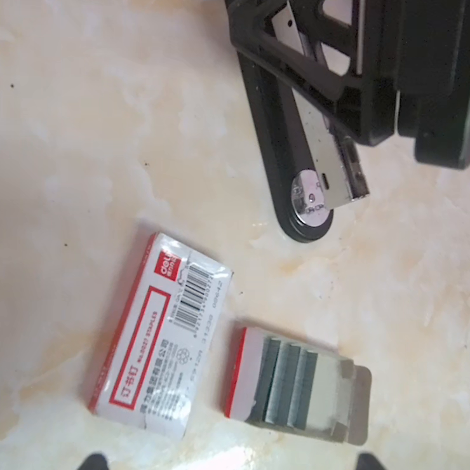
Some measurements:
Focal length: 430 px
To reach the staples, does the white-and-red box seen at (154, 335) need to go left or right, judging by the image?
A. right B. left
A. right
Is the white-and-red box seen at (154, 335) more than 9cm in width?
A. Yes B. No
B. No
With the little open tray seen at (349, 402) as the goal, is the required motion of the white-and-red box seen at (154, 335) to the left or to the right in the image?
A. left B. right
B. right
